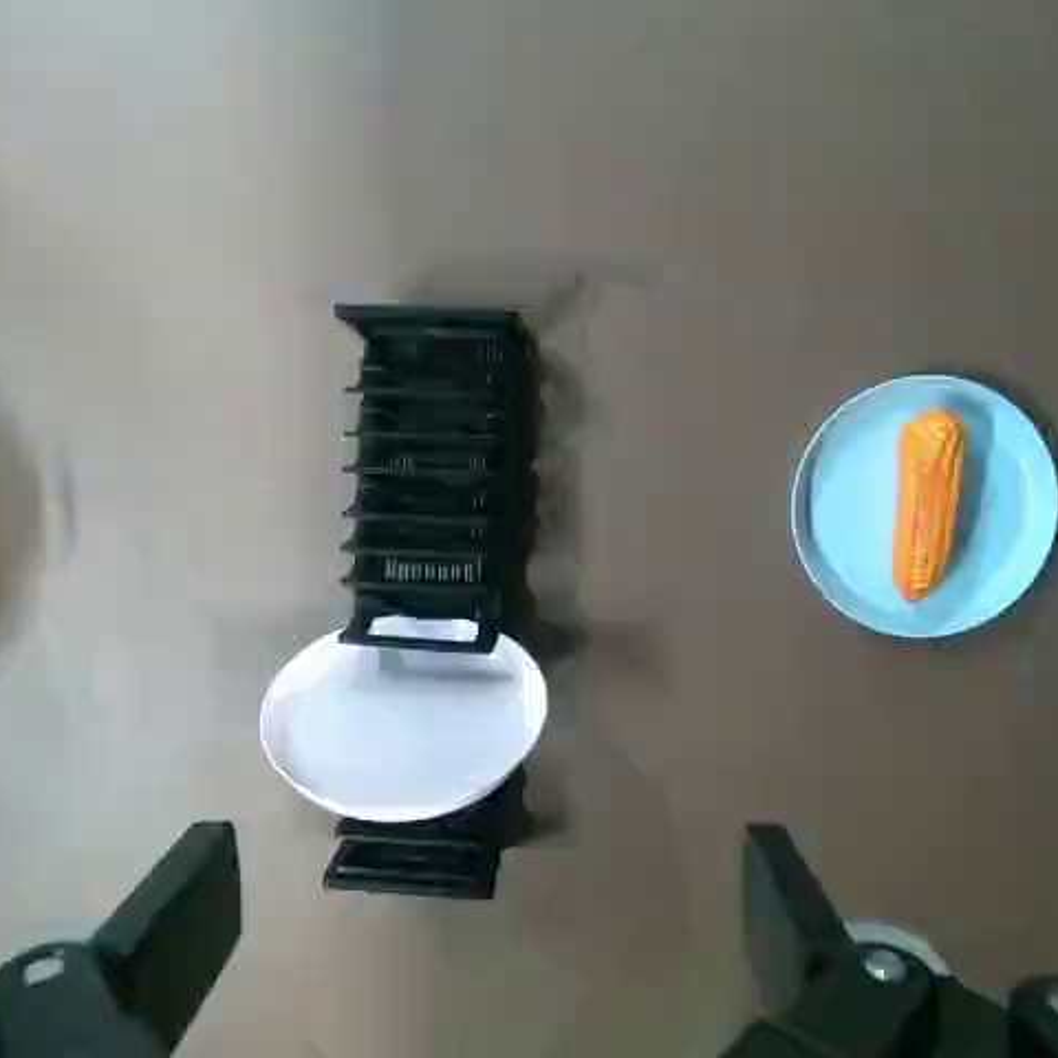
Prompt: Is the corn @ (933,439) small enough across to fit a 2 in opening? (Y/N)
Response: Y.

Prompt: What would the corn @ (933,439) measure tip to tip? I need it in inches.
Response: Around 5.1 in long.

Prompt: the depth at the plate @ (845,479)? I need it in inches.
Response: I'd say 24.2 in.

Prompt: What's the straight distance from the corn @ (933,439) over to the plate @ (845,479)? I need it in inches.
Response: Looks like 2.7 in.

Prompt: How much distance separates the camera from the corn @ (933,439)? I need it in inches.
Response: Roughly 22.3 in.

